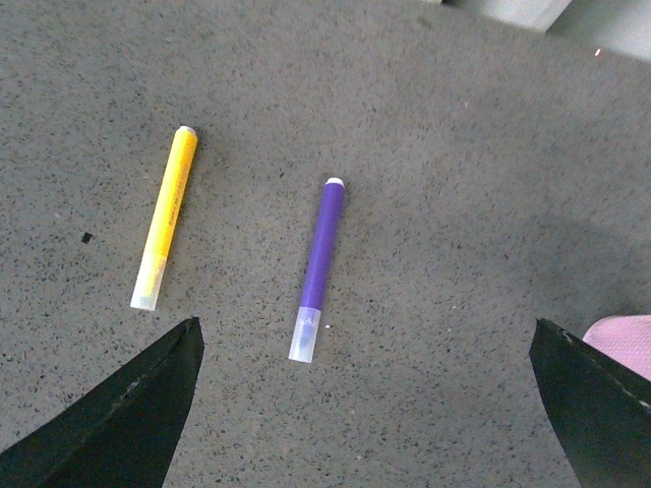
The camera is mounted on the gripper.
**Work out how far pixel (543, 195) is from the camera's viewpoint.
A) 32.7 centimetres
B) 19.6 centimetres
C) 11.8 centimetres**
A)

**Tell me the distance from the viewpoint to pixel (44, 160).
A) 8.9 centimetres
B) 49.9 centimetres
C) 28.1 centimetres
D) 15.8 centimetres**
C)

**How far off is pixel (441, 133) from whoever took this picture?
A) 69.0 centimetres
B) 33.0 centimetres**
B)

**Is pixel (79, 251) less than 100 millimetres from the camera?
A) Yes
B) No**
B)

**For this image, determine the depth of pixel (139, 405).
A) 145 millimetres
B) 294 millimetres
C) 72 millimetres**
C)

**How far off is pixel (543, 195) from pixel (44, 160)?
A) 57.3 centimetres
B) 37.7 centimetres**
B)

